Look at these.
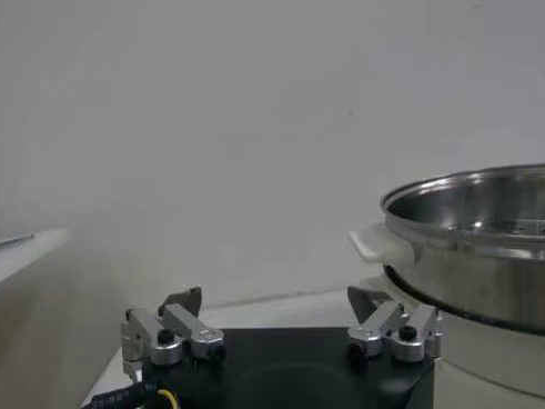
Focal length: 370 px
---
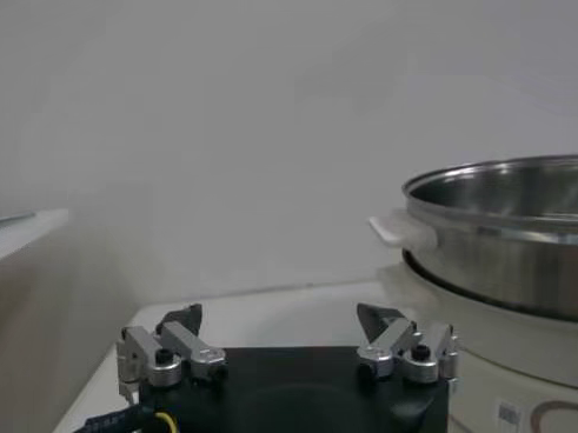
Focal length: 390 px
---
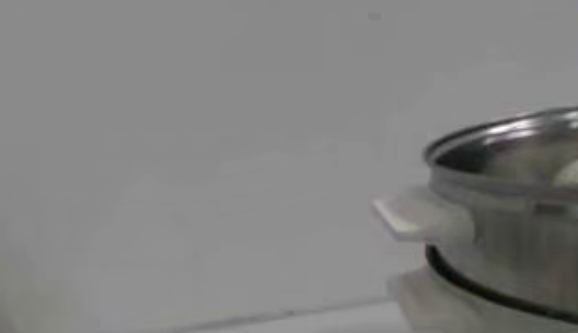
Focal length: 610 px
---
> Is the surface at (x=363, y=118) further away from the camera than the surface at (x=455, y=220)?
Yep.
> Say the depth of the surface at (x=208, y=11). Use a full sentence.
The surface at (x=208, y=11) lies at roughly 657mm from the camera.
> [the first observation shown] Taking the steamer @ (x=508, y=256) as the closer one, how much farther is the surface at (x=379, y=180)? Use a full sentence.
The surface at (x=379, y=180) is more remote from the camera than the steamer @ (x=508, y=256) by 406mm.
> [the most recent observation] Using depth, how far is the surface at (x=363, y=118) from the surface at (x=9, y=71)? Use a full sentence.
The distance of the surface at (x=363, y=118) from the surface at (x=9, y=71) is about 385mm.
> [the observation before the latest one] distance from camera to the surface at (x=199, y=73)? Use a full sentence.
Measured from the camera, the surface at (x=199, y=73) is 619mm away.
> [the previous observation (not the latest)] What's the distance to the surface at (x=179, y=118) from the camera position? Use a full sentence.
The camera is separated from the surface at (x=179, y=118) by 633mm.
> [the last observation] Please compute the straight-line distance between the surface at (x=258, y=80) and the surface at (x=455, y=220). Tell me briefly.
Straight-line distance, the surface at (x=258, y=80) to the surface at (x=455, y=220): 359mm.
